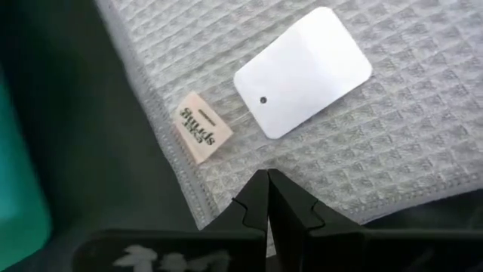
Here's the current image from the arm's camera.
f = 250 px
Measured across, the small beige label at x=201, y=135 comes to thirty-one millimetres.
